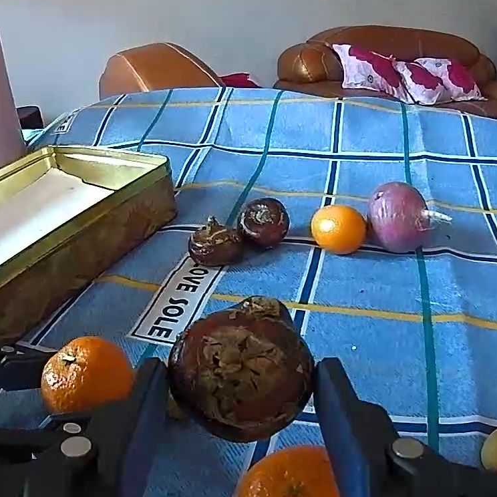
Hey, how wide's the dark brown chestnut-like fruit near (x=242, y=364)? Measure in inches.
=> 1.6
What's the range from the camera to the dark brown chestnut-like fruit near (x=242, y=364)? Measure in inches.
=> 4.3
